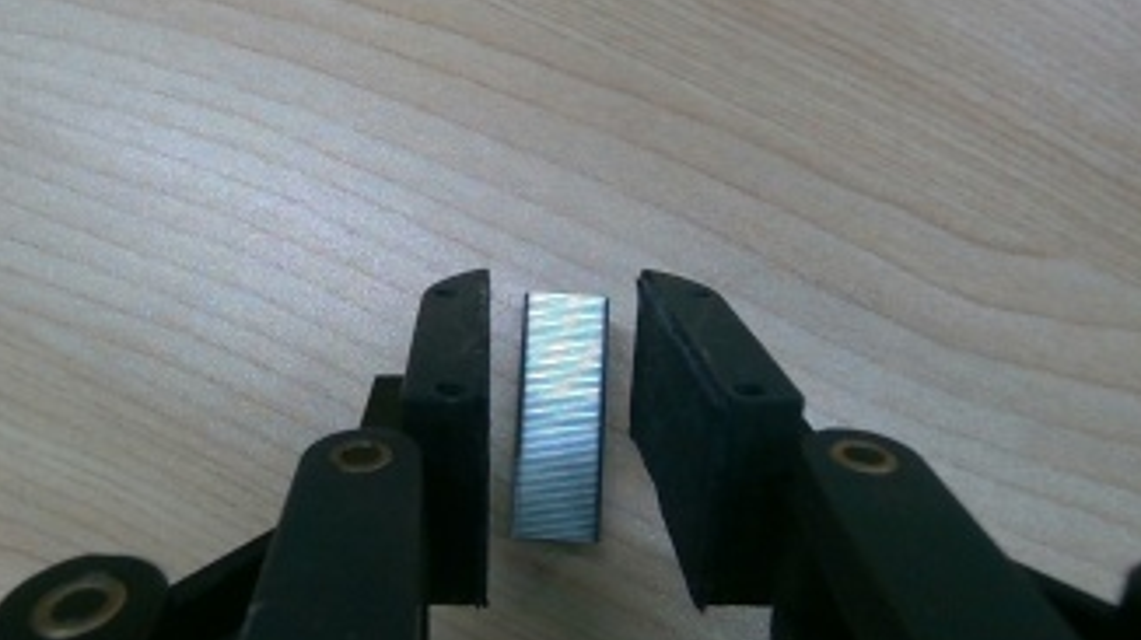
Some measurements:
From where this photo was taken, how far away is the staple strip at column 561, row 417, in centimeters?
approximately 11.0 centimeters
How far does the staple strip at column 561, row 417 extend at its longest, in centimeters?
approximately 3.4 centimeters
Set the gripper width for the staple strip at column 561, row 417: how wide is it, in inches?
approximately 0.5 inches
